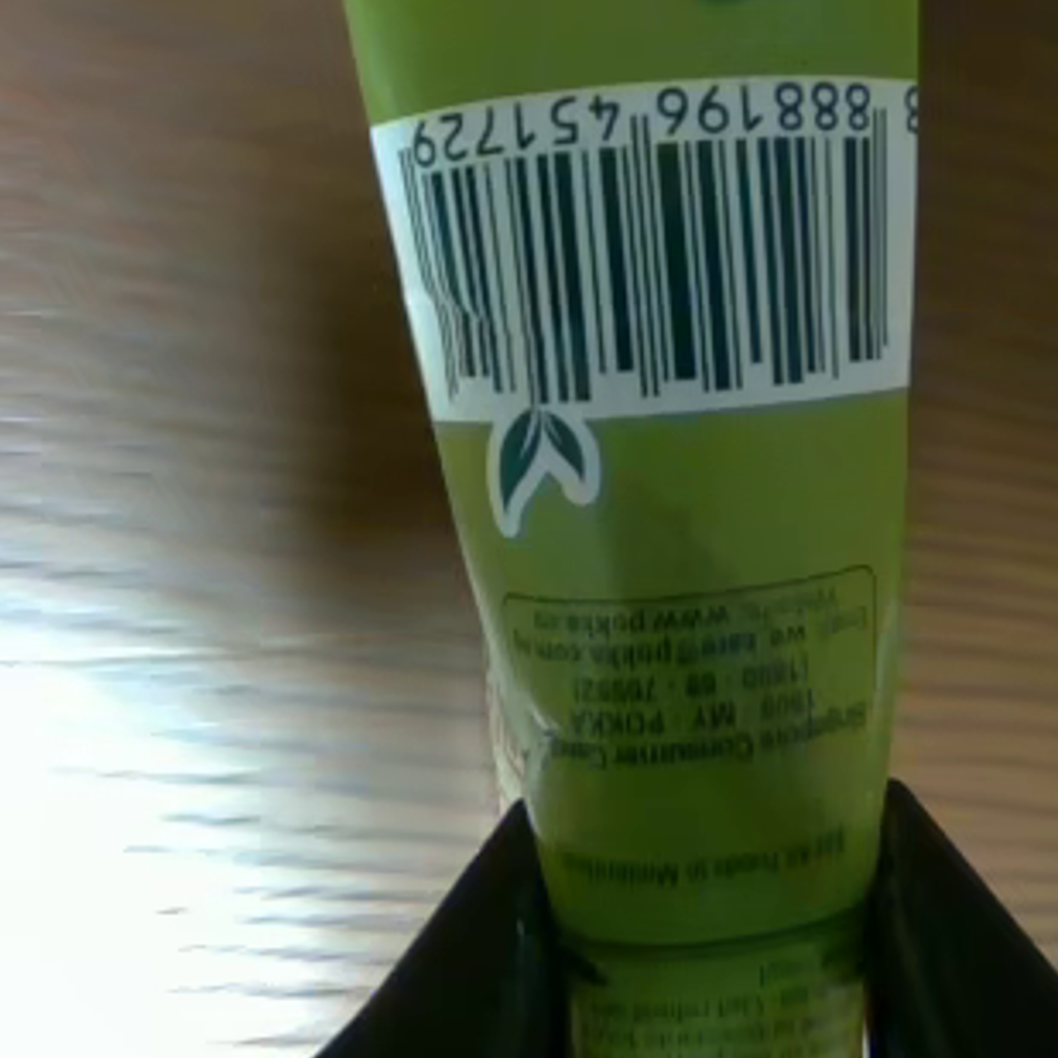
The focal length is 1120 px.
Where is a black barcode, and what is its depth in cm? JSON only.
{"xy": [648, 265], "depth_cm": 6.7}
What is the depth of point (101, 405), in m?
0.114
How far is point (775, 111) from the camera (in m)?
0.067
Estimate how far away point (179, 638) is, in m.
0.121
